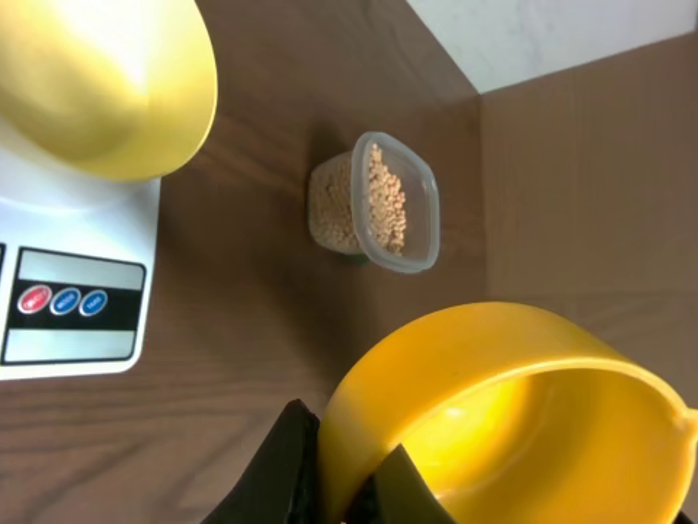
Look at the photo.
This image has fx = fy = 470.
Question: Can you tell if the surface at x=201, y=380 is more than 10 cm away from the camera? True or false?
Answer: True

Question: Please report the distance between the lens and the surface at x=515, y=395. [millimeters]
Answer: 126 mm

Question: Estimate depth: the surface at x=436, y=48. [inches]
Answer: 30.4 in

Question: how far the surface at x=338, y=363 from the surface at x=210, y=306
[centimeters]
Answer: 17.2 cm

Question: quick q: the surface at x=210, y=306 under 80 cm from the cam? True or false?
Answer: True

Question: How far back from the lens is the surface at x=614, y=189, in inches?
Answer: 31.0 in

